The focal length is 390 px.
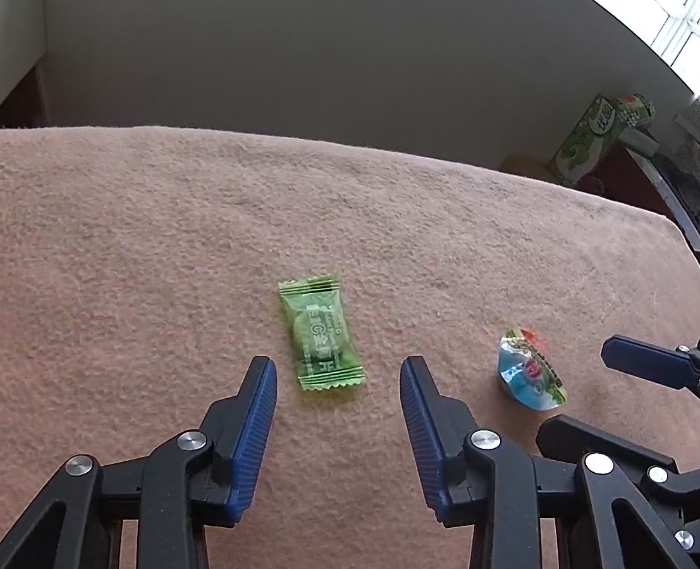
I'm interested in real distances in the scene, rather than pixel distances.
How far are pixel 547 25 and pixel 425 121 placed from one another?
0.32m

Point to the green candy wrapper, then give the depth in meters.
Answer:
(322, 333), 0.145 meters

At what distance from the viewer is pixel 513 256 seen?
0.21m

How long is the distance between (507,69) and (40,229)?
30.38 inches

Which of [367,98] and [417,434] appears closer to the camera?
[417,434]

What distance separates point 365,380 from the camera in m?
0.14

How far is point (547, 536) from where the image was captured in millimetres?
129

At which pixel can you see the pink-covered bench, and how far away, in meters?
(157, 238), 0.149 meters

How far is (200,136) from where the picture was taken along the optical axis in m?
0.19

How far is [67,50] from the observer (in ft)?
1.37

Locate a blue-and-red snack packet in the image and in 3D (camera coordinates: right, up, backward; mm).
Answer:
(530, 369), at (76, -36, -149)

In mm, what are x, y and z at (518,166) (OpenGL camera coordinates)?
(412, 282, -851)

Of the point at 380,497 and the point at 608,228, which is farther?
the point at 608,228

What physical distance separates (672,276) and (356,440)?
14.37 inches

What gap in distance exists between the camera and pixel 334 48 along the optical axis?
1.796 ft

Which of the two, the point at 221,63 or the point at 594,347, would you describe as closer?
the point at 594,347

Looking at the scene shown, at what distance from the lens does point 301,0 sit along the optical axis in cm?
46.7

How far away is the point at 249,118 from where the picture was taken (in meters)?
0.63

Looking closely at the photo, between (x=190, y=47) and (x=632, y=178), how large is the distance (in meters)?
0.89

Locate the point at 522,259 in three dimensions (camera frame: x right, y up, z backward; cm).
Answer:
(10.3, 1.4, -21.6)
